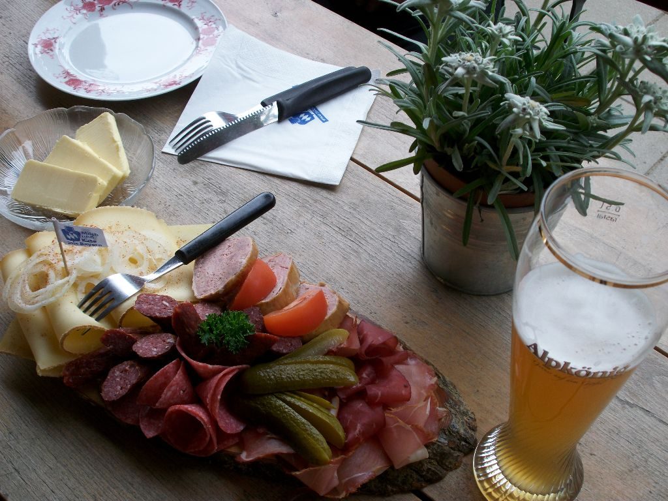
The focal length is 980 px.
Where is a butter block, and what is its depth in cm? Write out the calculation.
Pixel: (57, 188)
Opposite edges: (16, 182), (101, 195)
Size in pixels = sqrt((101 - 16)**2 + (195 - 182)**2) = 86 px
Actual size ~ 7.3 cm
Distance from the camera = focal length * actual size / size in pixels = 980 * 7.3 / 86 = 83.2 cm
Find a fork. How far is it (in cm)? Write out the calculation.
Pixel: (277, 112)
Opposite edges: (169, 142), (369, 72)
Size in pixels = sqrt((369 - 169)**2 + (142 - 72)**2) = 212 px
Actual size ~ 19.8 cm
Distance from the camera = focal length * actual size / size in pixels = 980 * 19.8 / 212 = 91.5 cm
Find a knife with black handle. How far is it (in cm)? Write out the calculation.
Pixel: (277, 109)
Opposite edges: (178, 154), (368, 68)
Size in pixels = sqrt((368 - 178)**2 + (154 - 68)**2) = 209 px
Actual size ~ 19.4 cm
Distance from the camera = focal length * actual size / size in pixels = 980 * 19.4 / 209 = 91.0 cm
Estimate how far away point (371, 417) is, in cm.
70.1
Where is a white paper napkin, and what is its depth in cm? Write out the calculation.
Pixel: (284, 138)
Opposite edges: (204, 72), (351, 150)
Size in pixels = sqrt((351 - 204)**2 + (150 - 72)**2) = 166 px
Actual size ~ 15.7 cm
Distance from the camera = focal length * actual size / size in pixels = 980 * 15.7 / 166 = 92.7 cm
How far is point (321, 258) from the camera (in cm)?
82.2
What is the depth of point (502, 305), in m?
0.791
